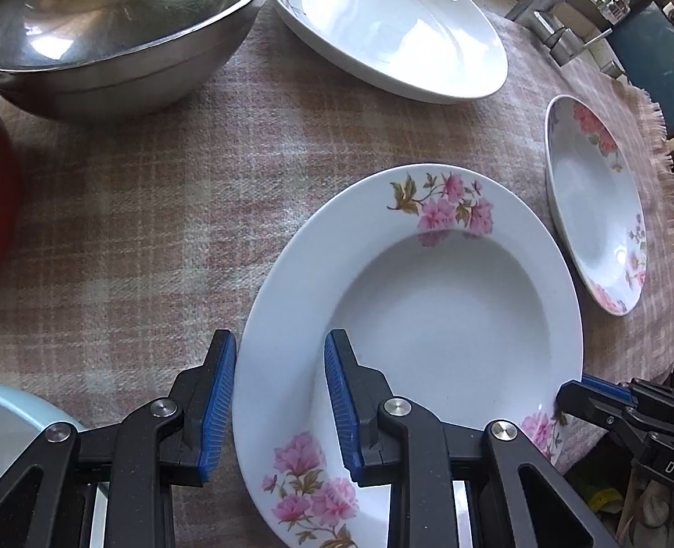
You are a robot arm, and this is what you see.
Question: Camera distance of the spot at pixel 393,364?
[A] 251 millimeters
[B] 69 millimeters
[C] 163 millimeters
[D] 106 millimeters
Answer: C

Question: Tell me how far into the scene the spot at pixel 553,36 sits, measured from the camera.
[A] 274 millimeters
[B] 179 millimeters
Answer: A

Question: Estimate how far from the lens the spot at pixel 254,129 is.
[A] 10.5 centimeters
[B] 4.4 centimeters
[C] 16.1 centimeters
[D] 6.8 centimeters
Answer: C

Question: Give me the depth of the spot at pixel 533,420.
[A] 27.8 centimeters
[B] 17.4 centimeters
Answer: B

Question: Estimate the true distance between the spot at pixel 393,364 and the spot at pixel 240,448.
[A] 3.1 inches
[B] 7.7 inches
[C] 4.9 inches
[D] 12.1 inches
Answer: A

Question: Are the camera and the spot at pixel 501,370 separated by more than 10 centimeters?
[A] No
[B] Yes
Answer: B

